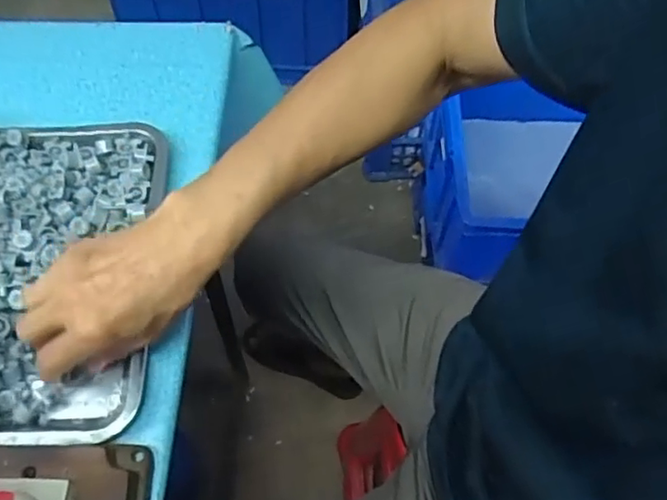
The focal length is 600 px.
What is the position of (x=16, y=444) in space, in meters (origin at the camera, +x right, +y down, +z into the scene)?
(-0.224, 0.137, 0.403)

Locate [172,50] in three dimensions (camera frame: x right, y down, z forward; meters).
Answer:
(-0.160, -0.196, 0.599)

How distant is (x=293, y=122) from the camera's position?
0.42 metres

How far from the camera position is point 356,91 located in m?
0.42

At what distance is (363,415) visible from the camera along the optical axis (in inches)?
46.62

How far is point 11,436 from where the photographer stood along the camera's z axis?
40.4 cm

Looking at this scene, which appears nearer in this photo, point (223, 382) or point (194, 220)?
point (194, 220)

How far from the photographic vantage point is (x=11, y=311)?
1.450 feet

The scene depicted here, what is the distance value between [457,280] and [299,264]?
17.6cm

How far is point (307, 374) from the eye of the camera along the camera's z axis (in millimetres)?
1133

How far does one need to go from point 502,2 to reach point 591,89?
75mm

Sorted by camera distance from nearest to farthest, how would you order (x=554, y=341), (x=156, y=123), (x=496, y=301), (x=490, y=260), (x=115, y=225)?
1. (x=554, y=341)
2. (x=496, y=301)
3. (x=115, y=225)
4. (x=156, y=123)
5. (x=490, y=260)

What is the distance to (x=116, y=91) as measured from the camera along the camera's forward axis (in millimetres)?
575

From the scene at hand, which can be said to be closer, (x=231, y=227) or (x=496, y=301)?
(x=231, y=227)

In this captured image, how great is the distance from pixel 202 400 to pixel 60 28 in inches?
28.88

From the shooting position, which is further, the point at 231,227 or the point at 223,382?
the point at 223,382

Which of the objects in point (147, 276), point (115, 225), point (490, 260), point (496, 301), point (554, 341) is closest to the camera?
point (554, 341)

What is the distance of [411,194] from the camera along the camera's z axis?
1.40m

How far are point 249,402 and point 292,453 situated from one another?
0.13 metres

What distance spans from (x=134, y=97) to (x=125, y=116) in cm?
2.6

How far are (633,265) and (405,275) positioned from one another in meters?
0.39

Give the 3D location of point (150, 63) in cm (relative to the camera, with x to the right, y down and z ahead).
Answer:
(-18.1, -18.3, 59.6)

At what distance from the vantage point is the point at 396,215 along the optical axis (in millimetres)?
1421
